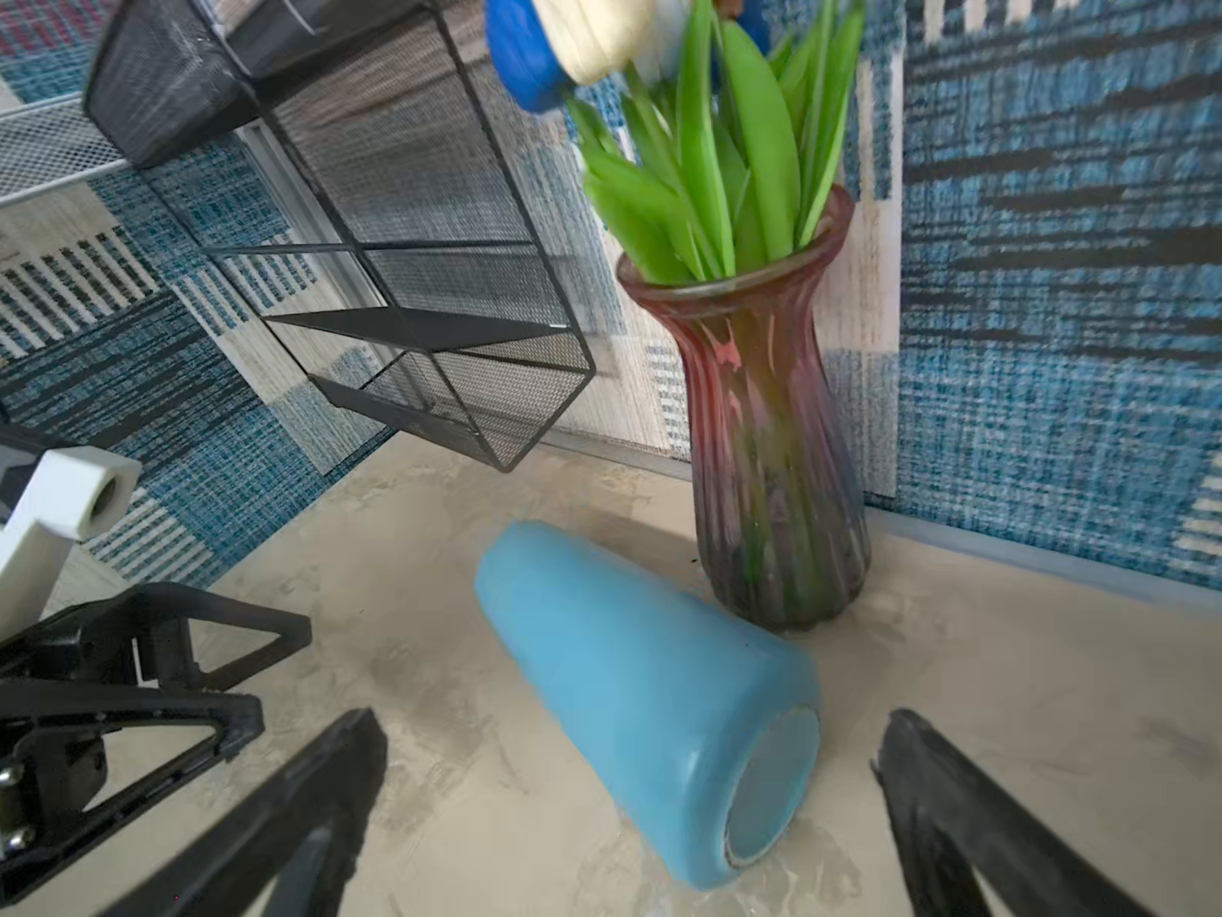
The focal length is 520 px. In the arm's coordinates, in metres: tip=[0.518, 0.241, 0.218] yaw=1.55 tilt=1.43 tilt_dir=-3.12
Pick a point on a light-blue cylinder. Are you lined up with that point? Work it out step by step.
Light-blue cylinder: pixel (681, 695)
Going straight down, the gripper lands: below the picture
Gap right in the picture ≈ -0.004 m
Gap up in the picture ≈ 0.062 m
Picture right, in the arm's axes = (cos(yaw), sin(yaw)) = (cos(1.55), sin(1.55)) = (0.021, 1.000)
Picture up, in the arm's axes = (-sin(yaw), cos(yaw)) = (-1.000, 0.021)
Move = gap right × picture right + gap up × picture up = -0.004 × (0.021, 1.000) + 0.062 × (-1.000, 0.021) = (-0.062, -0.003) m
New position = tip + move = (0.518, 0.241) + (-0.062, -0.003) = (0.456, 0.238) m
Length of the move = √((-0.062)² + (-0.003)²) = 0.062 m
Lined up (within 0.02 m)? 0.062 ≥ 0.02, so no
